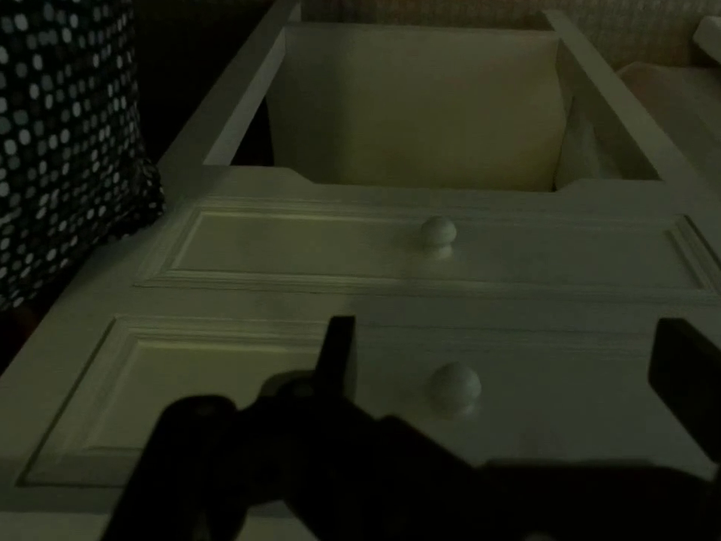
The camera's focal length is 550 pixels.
Prompt: What distance is the low white cabinet seen at <213, 304> from the camera at in inches?
Response: 10.5 in

Prompt: Please tell me the depth of the round pale knob seen at <456, 387> as seen from the camera. Answer in inches.
Response: 8.2 in

Prompt: How far from the camera would you say the surface at <60, 299> is in inches?
Response: 10.5 in

